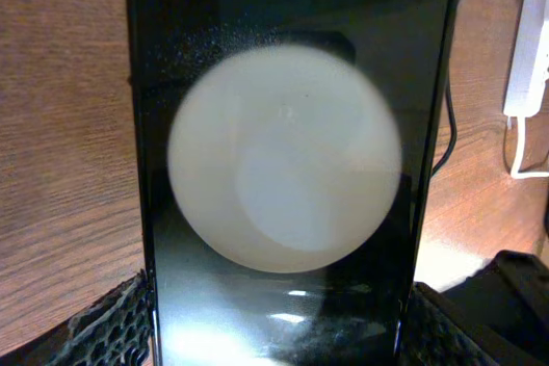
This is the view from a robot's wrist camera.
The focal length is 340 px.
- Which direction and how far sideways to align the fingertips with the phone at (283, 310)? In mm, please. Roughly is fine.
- 1 mm right
